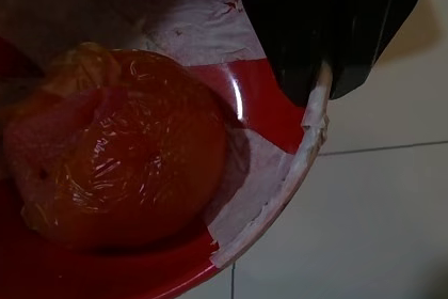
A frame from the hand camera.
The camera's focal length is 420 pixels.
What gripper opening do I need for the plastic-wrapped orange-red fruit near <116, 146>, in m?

about 0.071 m

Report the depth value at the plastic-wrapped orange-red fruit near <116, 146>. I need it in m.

about 0.117 m

